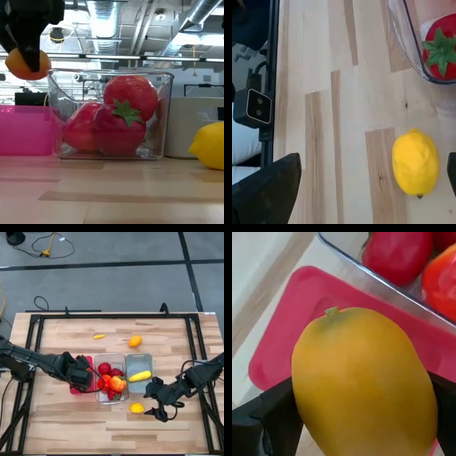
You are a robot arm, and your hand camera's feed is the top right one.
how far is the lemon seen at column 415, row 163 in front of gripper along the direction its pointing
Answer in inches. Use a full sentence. Only counting the approach direction, the lemon seen at column 415, row 163 is forward of the fingertip plane by 3.5 in.
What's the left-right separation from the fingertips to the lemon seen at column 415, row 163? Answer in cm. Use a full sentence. The left/right displacement of the lemon seen at column 415, row 163 relative to the tool tip is 4.7 cm right.
